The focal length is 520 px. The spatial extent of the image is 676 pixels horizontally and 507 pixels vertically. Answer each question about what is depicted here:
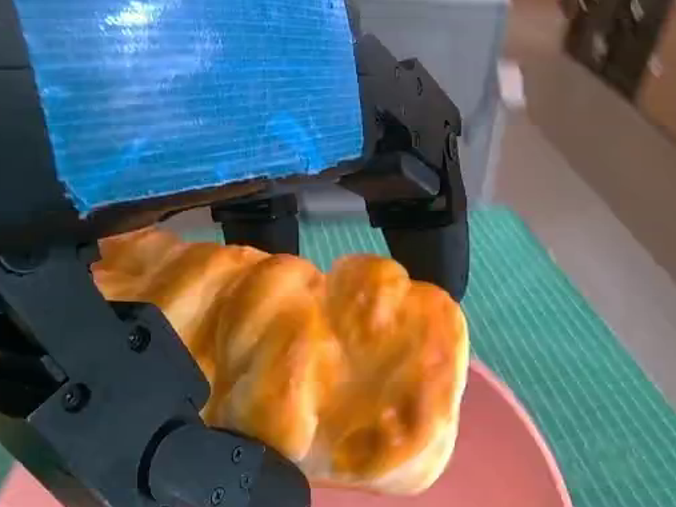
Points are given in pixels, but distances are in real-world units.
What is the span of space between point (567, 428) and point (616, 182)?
1.886 m

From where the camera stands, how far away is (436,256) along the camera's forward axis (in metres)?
0.155

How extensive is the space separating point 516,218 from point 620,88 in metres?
2.478

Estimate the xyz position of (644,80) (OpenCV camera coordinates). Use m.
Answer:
(1.376, -0.775, 2.268)

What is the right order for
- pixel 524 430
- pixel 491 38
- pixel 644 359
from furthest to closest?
pixel 644 359
pixel 491 38
pixel 524 430

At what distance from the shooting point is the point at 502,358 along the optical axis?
36.1 cm

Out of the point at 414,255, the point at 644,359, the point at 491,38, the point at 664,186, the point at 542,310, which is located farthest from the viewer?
the point at 664,186

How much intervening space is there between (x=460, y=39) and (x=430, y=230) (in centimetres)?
84.9

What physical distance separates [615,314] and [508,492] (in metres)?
1.377

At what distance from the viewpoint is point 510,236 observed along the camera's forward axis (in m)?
0.473

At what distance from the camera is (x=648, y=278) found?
151.0cm

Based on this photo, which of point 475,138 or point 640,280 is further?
point 640,280

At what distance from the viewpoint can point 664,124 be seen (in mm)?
2149

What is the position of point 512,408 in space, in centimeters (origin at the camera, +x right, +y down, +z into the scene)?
(7.1, 6.3, 20.9)

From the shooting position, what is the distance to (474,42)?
893mm

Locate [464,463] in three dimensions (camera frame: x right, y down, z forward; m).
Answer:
(0.055, 0.091, 0.223)

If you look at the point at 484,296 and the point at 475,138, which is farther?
the point at 475,138

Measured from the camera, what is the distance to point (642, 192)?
1865 millimetres

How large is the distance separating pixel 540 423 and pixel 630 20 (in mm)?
2758

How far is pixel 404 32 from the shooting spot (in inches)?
36.26

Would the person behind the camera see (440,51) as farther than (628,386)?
Yes

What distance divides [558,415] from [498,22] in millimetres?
743

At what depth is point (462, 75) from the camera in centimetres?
92.9
